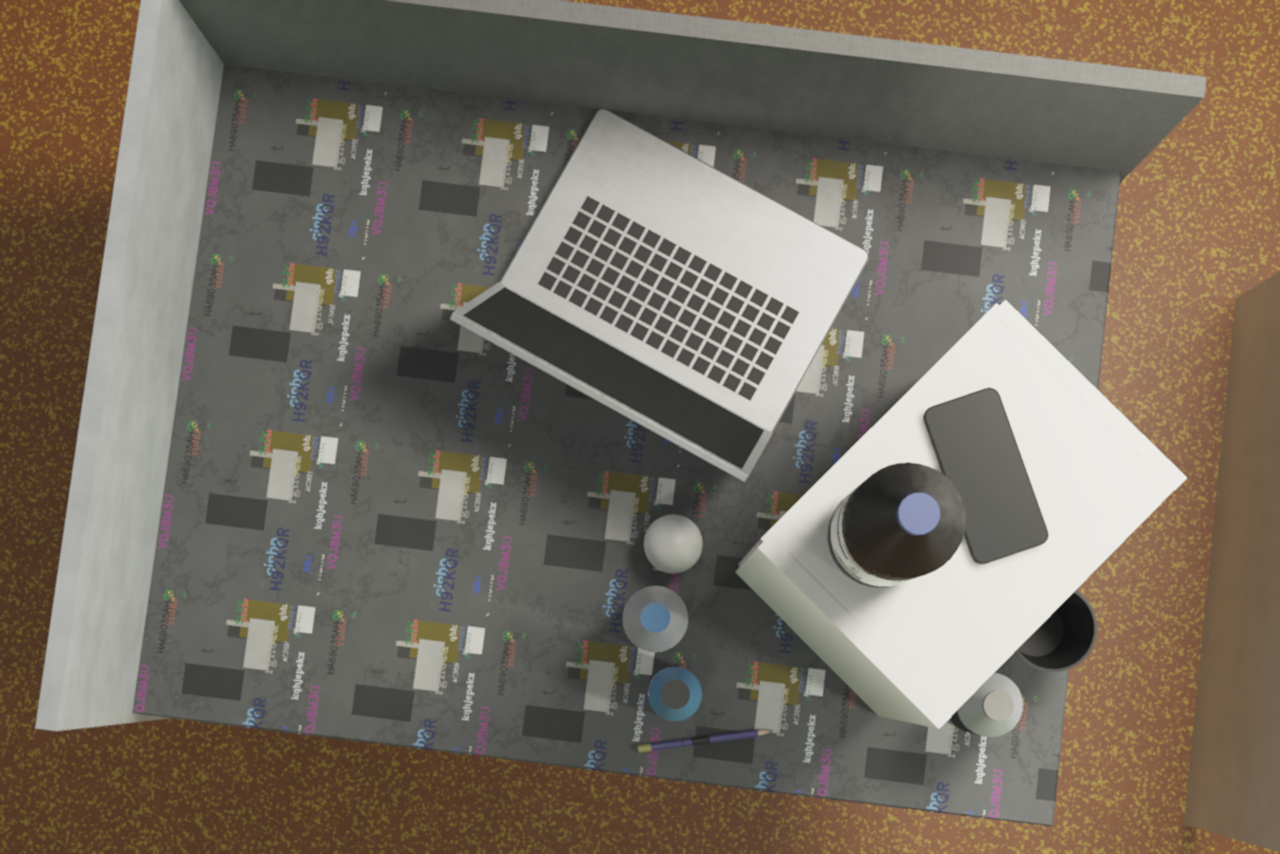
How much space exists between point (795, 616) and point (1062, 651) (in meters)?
0.343

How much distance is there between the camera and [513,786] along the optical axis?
3391 mm

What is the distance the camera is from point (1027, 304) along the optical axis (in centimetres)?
264.5

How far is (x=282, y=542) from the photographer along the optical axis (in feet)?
8.604

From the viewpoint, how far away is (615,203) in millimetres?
2645

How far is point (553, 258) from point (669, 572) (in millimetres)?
364

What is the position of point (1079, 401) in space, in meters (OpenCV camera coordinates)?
(0.377, -0.022, 2.090)

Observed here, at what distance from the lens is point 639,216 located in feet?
8.674

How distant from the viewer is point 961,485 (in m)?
2.075

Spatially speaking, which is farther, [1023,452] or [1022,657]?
[1022,657]

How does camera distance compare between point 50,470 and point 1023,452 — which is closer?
point 1023,452

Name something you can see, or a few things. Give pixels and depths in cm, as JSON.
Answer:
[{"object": "phone", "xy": [986, 475], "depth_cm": 207.5}]

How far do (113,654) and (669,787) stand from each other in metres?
1.111

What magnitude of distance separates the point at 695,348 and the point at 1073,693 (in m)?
1.050

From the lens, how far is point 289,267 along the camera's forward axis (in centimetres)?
265.2

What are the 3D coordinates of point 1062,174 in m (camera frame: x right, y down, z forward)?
(0.461, -0.276, 2.659)

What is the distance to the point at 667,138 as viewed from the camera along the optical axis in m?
2.664

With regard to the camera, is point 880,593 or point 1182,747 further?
point 1182,747
